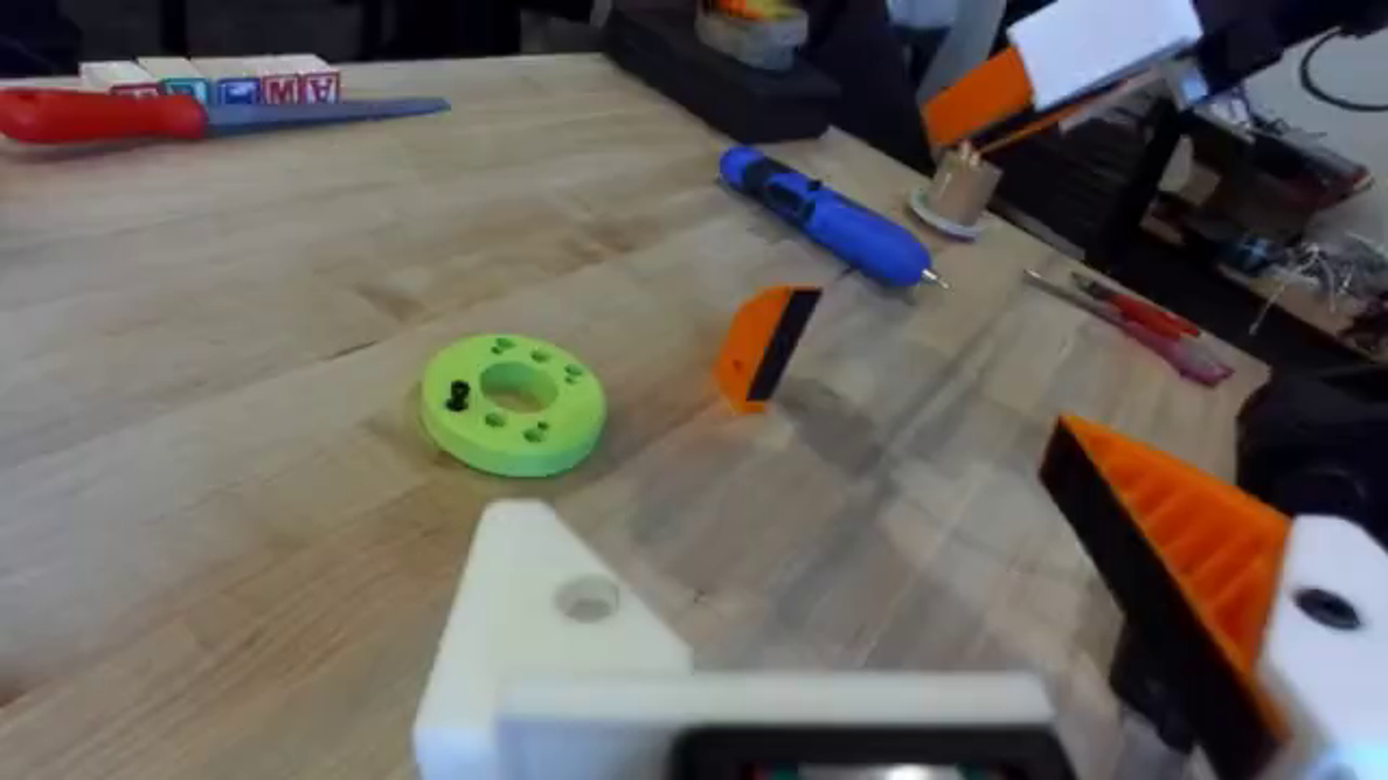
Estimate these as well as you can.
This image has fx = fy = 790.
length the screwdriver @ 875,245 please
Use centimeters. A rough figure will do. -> About 22 cm, I think.
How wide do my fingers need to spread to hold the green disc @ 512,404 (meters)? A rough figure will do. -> 0.09 m or so.
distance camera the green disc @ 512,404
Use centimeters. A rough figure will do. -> Estimated at 40 cm.
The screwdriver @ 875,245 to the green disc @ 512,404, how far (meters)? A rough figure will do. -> Looks like 0.36 m.
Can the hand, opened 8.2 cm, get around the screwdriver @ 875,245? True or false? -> true
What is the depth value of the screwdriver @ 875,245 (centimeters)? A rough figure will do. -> Its depth is about 64 cm.
